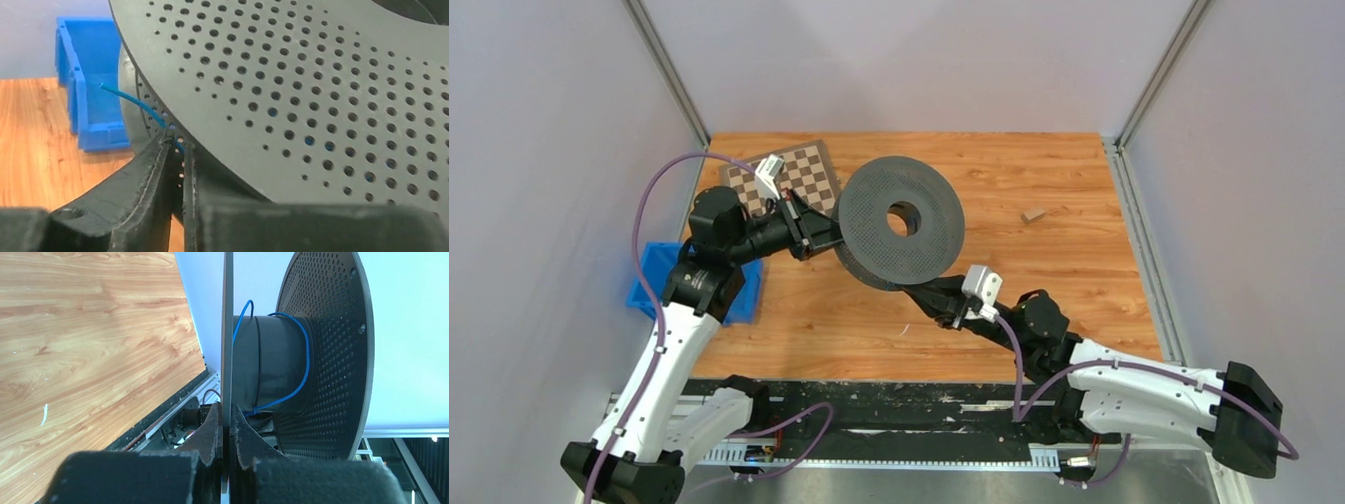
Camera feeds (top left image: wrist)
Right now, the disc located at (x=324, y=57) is 2.7 in from the gripper tips.
